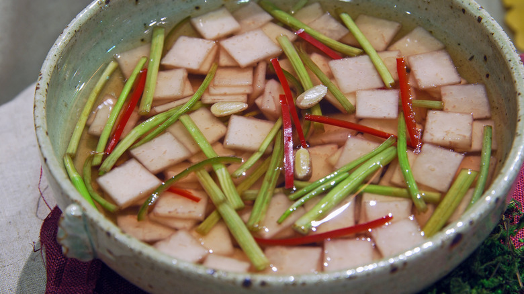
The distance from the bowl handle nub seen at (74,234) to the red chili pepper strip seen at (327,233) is 10 centimeters.
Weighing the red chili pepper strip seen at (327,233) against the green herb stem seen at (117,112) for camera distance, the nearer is the red chili pepper strip.
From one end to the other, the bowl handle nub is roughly 2 centimeters.
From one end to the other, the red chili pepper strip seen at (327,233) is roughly 5 centimeters.
